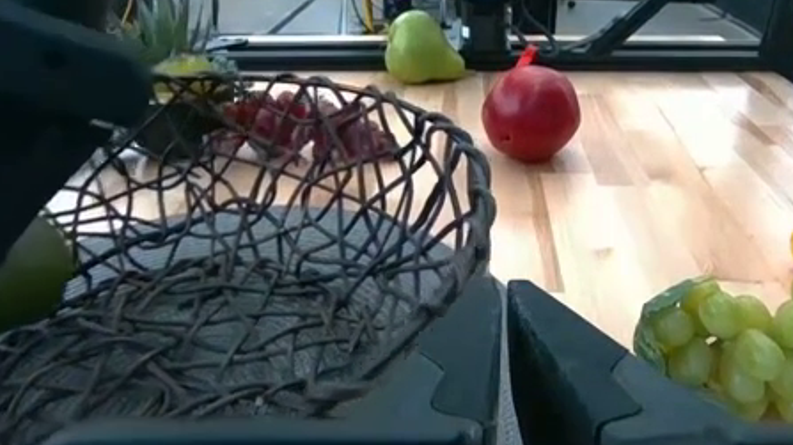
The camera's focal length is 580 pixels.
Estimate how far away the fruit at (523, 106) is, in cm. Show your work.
True span ≈ 6.9 cm
Opposite edges: (497, 83), (565, 143)
Span in pixels = √((565 - 497)² + (143 - 83)²) = 91 px
Distance = focal length × true span / span in pixels = 580 × 6.9 / 91 = 44.0 cm
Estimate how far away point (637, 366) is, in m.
0.07
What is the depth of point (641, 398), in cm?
6.2
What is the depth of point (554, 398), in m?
0.07
